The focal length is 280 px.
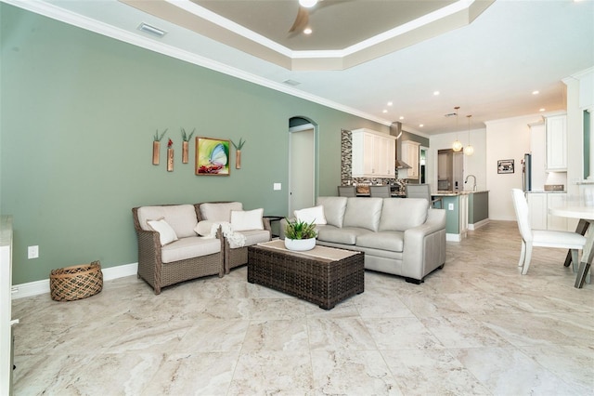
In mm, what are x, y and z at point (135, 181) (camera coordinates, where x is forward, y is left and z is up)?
(3477, 1979, 199)

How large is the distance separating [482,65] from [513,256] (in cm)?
292

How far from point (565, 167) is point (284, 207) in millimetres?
5476

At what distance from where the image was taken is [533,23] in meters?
3.25

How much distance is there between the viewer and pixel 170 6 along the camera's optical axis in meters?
3.13

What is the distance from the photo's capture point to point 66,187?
3.00 m

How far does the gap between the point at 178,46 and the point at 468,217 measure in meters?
6.96

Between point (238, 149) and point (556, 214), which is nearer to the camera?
point (556, 214)

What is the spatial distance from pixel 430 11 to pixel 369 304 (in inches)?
135

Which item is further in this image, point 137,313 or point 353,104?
point 353,104

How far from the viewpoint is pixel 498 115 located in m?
7.48

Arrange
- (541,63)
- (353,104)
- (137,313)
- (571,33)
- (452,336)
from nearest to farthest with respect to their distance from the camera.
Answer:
(452,336)
(137,313)
(571,33)
(541,63)
(353,104)

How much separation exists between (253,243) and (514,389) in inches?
112

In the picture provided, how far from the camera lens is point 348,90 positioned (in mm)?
5504

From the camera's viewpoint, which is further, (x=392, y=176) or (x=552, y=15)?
(x=392, y=176)

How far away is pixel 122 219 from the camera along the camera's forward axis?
11.1 ft

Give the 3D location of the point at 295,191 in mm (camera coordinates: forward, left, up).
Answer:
(6996, 34, 148)

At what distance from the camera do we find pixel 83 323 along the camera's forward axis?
7.30 feet

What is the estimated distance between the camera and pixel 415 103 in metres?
6.31

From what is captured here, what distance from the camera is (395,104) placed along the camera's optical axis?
21.0 feet

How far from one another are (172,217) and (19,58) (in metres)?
2.08

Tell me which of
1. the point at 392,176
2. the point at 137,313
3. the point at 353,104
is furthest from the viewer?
the point at 392,176

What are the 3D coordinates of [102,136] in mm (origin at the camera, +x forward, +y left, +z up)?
(3229, 2207, 700)
